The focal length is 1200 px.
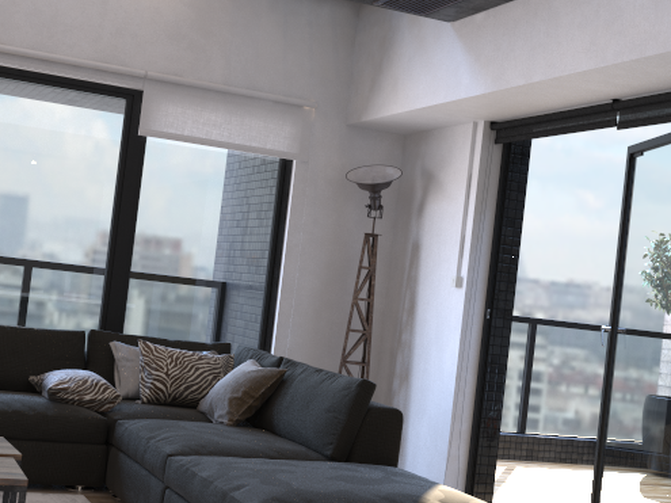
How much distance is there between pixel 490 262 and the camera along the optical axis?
6508 millimetres

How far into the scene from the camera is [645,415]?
6.01m

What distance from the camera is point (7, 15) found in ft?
21.3

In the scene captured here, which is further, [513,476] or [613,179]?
[613,179]

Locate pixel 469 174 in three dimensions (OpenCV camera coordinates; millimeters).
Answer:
(732, -421, 6551)

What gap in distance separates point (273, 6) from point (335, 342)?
6.66ft

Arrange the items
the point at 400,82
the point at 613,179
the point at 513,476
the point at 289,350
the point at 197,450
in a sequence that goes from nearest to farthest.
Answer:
1. the point at 197,450
2. the point at 400,82
3. the point at 289,350
4. the point at 513,476
5. the point at 613,179

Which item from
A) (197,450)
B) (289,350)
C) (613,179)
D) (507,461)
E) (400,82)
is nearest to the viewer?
(197,450)

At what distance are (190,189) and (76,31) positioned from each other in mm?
1085

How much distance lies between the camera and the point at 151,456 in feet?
15.8

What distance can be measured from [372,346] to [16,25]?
9.11ft

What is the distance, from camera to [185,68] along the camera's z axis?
687 cm

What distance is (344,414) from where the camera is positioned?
193 inches

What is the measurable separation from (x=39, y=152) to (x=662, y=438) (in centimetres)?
362

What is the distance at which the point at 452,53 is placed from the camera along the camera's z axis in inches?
239

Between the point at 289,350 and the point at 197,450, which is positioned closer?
the point at 197,450

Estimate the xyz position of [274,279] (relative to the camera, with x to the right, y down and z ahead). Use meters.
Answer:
(-0.36, 0.17, 7.14)

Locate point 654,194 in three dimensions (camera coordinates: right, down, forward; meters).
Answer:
(1.66, -0.30, 6.26)

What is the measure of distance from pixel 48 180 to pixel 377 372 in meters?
2.27

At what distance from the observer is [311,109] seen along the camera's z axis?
23.5 ft

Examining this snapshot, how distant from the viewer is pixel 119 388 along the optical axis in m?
6.03

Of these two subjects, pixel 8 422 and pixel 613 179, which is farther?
pixel 613 179

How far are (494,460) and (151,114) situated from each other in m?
2.71
